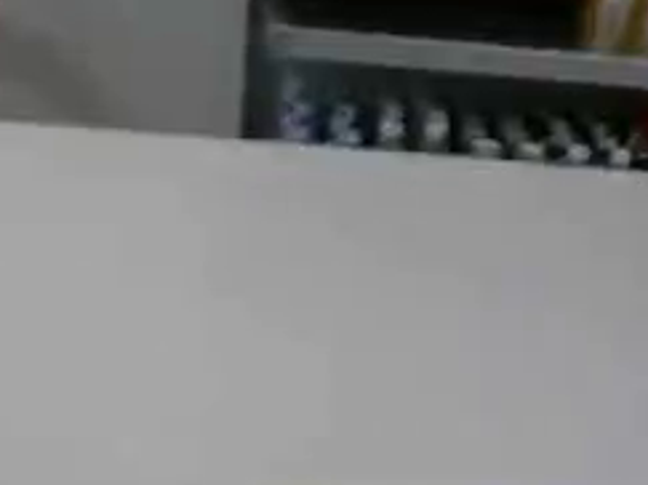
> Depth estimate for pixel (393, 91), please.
approximately 1550 millimeters
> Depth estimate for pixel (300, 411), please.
approximately 338 millimeters
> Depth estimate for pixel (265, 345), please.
approximately 380 millimeters
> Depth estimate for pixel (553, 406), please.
approximately 358 millimeters
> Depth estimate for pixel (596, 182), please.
approximately 617 millimeters
